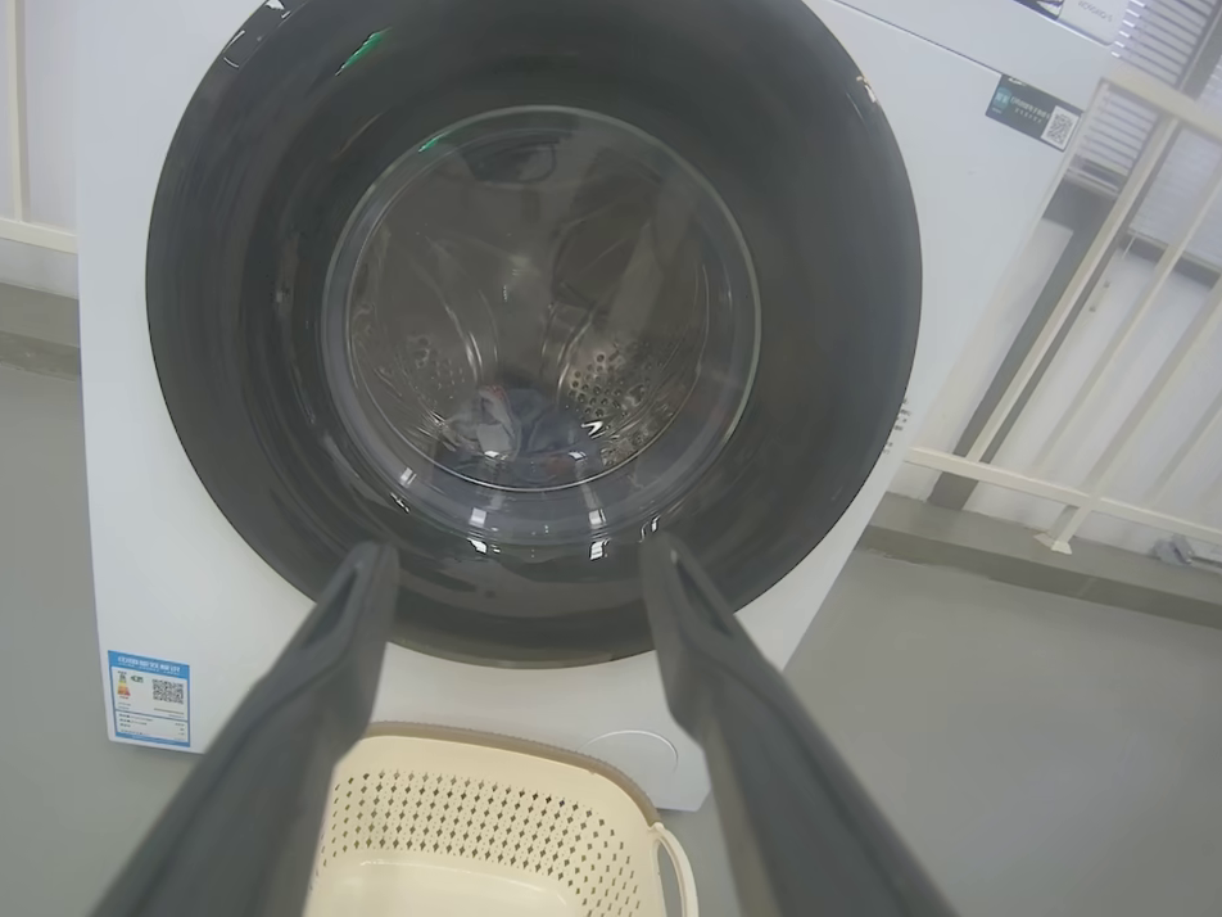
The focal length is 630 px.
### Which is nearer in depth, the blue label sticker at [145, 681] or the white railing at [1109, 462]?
blue label sticker

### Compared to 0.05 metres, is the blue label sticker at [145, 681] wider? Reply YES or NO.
YES

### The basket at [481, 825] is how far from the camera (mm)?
566

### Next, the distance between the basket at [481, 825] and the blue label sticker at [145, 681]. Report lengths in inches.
12.6

